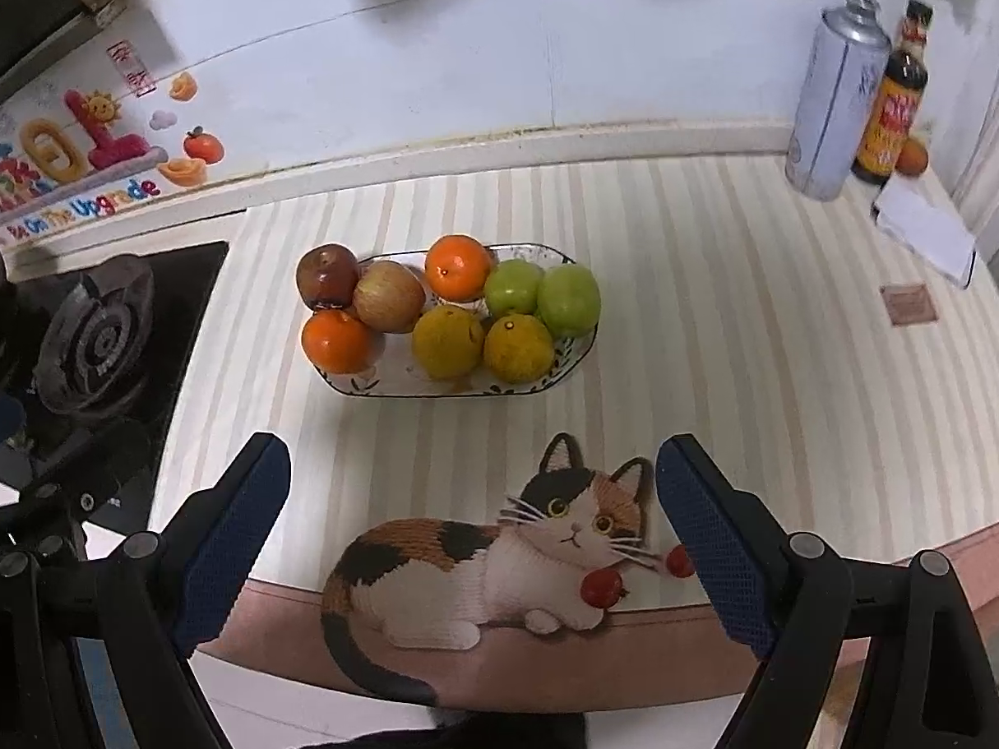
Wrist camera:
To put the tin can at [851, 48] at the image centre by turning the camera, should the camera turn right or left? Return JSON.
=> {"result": "right"}
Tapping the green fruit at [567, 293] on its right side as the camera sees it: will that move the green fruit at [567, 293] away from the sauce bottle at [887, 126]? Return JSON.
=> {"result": "yes"}
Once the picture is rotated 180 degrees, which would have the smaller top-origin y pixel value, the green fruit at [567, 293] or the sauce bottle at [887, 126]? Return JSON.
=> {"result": "the green fruit"}
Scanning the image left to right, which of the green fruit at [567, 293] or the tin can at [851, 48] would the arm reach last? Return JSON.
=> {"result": "the tin can"}
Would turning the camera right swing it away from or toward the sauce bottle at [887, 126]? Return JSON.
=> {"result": "toward"}
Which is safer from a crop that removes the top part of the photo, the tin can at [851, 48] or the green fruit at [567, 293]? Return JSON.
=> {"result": "the green fruit"}
